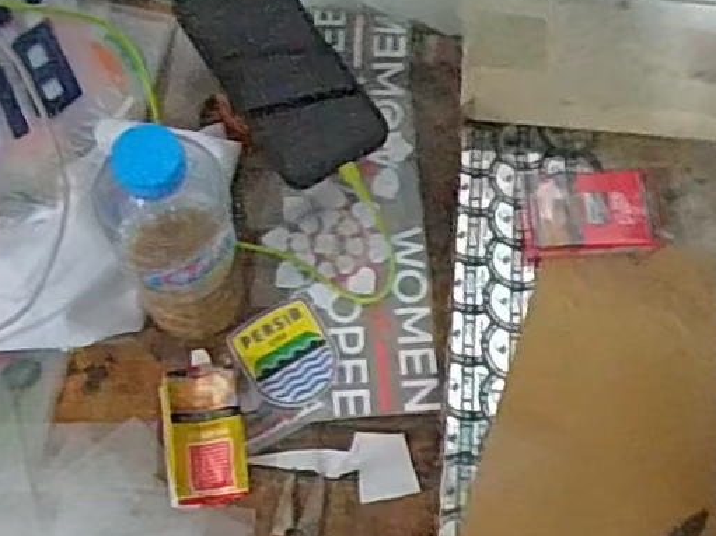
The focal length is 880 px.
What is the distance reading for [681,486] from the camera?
21.26 inches

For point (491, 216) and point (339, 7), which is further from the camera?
point (339, 7)

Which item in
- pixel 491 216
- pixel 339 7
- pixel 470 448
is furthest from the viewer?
pixel 339 7

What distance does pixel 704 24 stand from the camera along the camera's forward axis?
602 mm

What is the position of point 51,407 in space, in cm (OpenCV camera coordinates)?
(-20.1, 9.2, 57.9)

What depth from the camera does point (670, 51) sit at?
590 mm

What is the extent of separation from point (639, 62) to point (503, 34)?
9.1 centimetres

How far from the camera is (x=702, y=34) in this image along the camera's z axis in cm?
59.4

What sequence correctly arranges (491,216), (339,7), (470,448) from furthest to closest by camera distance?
1. (339,7)
2. (491,216)
3. (470,448)

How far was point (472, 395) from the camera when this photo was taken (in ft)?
1.781

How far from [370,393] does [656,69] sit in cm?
28.7

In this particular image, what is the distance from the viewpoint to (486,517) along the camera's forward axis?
0.514 meters

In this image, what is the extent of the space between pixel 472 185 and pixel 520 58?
0.091 meters

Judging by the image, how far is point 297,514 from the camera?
56.0 cm

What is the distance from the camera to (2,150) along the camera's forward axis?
0.632m

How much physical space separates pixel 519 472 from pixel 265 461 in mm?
159

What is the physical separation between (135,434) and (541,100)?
1.136ft

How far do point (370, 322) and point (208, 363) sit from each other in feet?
0.371

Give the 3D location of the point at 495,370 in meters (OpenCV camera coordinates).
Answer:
(0.084, 0.063, 0.548)

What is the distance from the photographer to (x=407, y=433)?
58.3cm

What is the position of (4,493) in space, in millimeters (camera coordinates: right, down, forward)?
(-222, 142, 558)

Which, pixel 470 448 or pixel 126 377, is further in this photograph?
pixel 126 377
